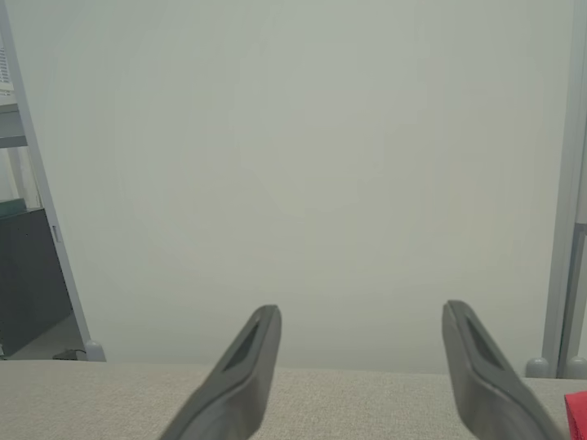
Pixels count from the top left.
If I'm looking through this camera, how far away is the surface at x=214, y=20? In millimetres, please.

731

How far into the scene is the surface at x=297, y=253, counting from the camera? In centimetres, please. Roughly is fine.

76

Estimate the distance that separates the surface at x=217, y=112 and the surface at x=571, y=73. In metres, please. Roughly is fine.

0.57

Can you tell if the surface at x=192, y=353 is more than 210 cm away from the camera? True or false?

false

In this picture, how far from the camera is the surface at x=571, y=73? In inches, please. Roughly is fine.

23

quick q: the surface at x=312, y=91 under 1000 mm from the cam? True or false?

true

